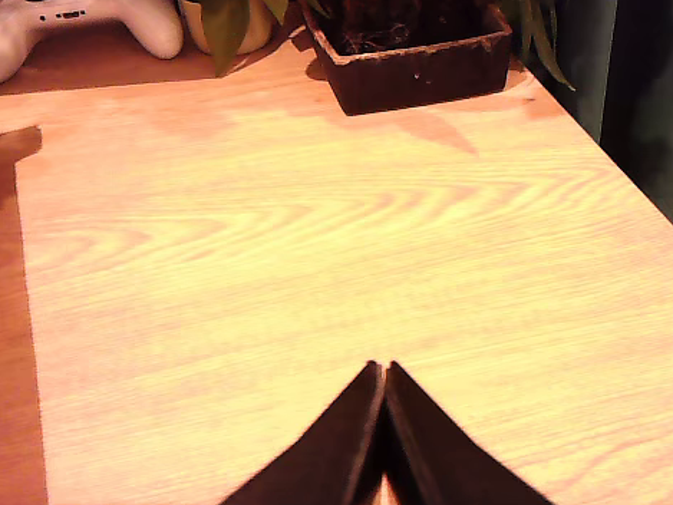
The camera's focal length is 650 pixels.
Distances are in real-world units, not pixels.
point-to-point distance the spot at (362, 247)–the spot at (626, 19):
40.0 cm
the spot at (626, 19) camera distance:
56.9 cm
nearer to lens (the spot at (158, 392) / the spot at (256, 7)):
The spot at (158, 392)
how much farther the spot at (125, 171) is than the spot at (362, 247):
7.2 cm
nearer the camera, the spot at (405, 200) or the spot at (434, 119):
The spot at (405, 200)
Euclidean the spot at (125, 171)–the spot at (158, 392):
17.7 cm
